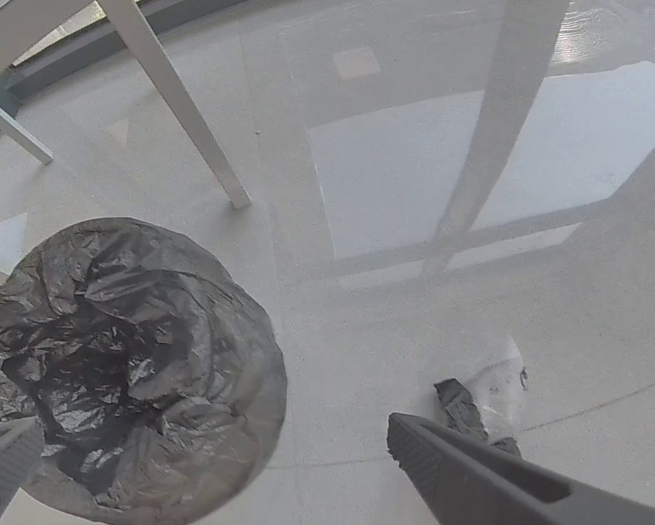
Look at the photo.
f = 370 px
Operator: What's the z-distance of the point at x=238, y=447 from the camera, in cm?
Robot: It's roughly 21.3 cm from the lens.
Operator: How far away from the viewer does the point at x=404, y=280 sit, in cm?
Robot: 46.6 cm, roughly.
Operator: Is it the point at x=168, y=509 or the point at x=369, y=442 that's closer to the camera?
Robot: I'd say the point at x=168, y=509.
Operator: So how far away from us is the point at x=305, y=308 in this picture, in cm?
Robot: It's about 46.7 cm away.
